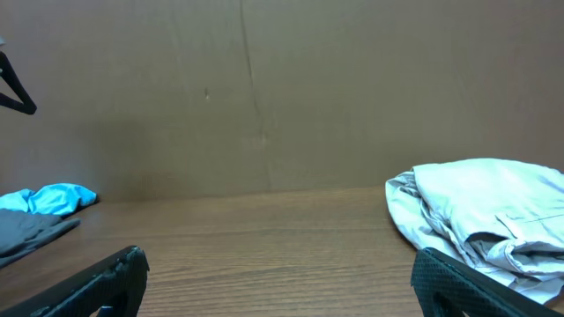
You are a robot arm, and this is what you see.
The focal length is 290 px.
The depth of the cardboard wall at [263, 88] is 58.4 centimetres.
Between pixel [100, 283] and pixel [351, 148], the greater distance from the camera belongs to pixel [351, 148].
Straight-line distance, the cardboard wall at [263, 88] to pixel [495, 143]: 48.2 centimetres.
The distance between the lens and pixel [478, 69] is 52.9 centimetres.
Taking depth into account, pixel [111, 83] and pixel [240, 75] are 28.6 centimetres apart.
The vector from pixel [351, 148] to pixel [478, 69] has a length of 27.6 centimetres.
